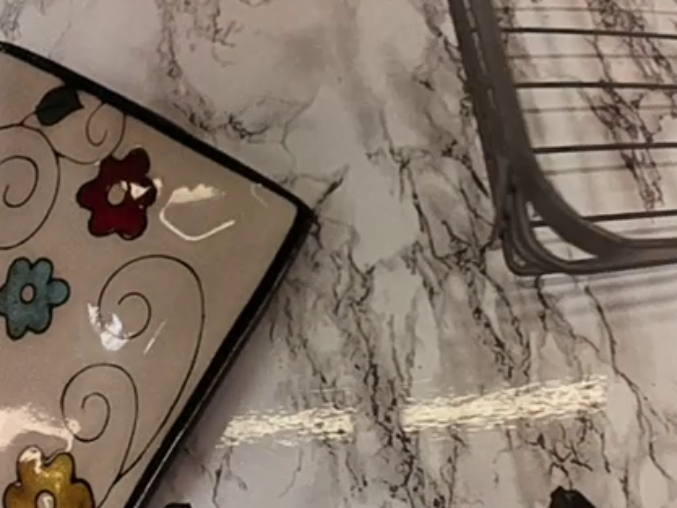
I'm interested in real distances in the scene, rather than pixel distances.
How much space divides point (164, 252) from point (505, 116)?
0.147 metres

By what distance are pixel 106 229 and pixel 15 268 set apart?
1.86 inches

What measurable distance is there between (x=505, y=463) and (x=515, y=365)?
0.037 m

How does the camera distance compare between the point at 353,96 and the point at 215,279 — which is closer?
the point at 215,279

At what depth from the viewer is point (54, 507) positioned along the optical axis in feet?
0.594

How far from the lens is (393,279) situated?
213mm

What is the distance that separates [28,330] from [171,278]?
0.068 m

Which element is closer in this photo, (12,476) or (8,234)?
(12,476)

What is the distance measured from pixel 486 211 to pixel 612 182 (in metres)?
0.060

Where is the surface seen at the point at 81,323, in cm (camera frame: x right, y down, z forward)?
(-10.1, 2.7, 20.4)

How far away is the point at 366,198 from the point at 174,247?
78 millimetres

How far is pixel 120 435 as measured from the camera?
0.186 metres

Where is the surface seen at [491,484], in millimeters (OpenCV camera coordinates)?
(55, 85, 188)

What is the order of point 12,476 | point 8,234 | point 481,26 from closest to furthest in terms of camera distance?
point 481,26 → point 12,476 → point 8,234

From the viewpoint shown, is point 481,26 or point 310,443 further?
point 310,443

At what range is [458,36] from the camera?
24.2 centimetres

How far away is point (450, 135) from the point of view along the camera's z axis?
230 mm

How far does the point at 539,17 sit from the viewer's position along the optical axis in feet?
0.811

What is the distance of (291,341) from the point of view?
0.685ft

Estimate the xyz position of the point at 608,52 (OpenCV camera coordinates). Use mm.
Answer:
(131, -98, 239)

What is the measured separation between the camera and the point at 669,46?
23.9cm

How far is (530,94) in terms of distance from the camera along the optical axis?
0.234 metres

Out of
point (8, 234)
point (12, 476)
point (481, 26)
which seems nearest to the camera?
point (481, 26)
